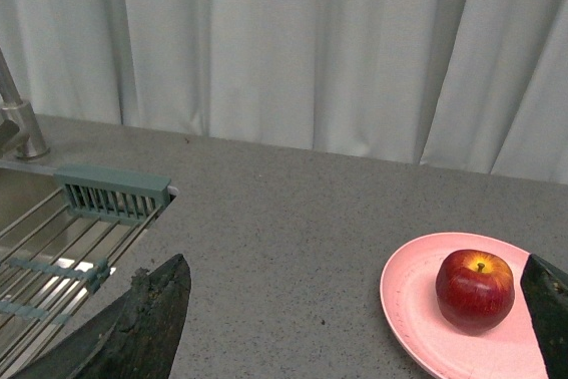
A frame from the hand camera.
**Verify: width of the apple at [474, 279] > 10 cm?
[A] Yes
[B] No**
[B] No

